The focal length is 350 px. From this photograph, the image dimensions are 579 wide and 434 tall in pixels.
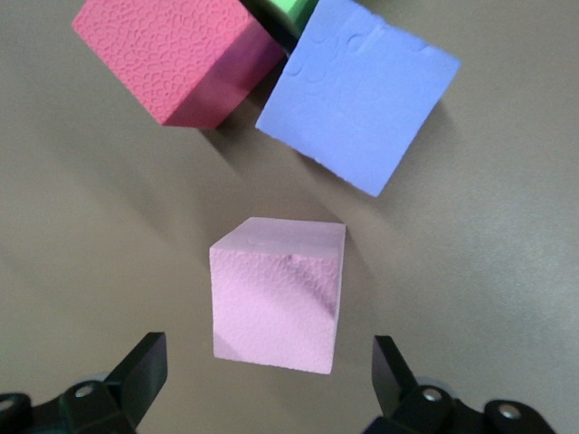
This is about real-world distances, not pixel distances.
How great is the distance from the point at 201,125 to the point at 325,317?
11.9 cm

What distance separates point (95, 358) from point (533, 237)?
317mm

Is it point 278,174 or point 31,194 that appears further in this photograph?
point 31,194

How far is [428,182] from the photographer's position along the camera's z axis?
0.197m

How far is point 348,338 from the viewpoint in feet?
0.756

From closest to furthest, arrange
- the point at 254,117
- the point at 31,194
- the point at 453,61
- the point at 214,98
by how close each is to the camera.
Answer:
the point at 453,61 < the point at 214,98 < the point at 254,117 < the point at 31,194

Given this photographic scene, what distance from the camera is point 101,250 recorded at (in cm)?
24.8

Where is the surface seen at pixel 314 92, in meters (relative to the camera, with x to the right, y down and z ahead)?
(0.009, -0.051, 0.140)

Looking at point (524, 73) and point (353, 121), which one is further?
point (524, 73)

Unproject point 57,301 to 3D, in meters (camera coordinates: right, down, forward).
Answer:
(-0.181, 0.062, 0.267)

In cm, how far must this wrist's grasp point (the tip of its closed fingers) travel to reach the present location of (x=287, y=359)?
1.1

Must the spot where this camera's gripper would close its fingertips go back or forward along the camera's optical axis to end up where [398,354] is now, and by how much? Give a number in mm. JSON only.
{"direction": "back", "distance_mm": 33}

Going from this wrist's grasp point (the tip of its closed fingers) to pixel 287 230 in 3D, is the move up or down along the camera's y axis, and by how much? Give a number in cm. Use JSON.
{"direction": "up", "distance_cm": 5.7}

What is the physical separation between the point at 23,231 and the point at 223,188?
0.162 m

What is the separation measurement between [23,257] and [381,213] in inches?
10.38

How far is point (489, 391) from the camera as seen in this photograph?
222 mm

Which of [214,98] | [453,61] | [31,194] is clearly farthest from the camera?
[31,194]

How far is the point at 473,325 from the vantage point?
0.213 metres

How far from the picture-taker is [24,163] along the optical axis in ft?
0.791

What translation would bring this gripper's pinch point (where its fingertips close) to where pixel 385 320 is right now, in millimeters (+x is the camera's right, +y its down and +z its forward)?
(70, 1, 58)

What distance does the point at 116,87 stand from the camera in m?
0.216

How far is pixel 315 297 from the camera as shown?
0.519 feet

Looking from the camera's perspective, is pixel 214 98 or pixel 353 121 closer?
pixel 353 121

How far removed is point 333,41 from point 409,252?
0.127 metres

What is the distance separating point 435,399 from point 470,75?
0.158 metres

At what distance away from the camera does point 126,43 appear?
0.150 meters

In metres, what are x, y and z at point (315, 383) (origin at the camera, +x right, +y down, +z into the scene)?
(0.016, 0.114, 0.244)
